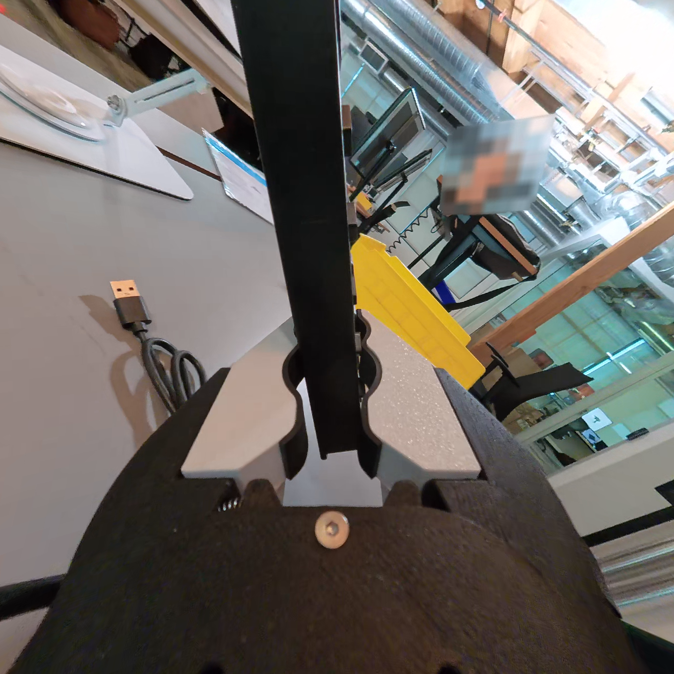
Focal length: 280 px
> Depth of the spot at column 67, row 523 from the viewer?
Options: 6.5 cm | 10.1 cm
10.1 cm
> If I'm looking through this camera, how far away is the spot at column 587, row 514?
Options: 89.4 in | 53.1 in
89.4 in
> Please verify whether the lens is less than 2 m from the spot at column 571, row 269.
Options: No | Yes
No
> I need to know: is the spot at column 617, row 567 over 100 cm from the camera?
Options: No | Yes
Yes
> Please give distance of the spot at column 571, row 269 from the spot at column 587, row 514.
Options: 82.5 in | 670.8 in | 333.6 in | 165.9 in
165.9 in
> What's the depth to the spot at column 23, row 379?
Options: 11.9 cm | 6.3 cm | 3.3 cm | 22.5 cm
11.9 cm
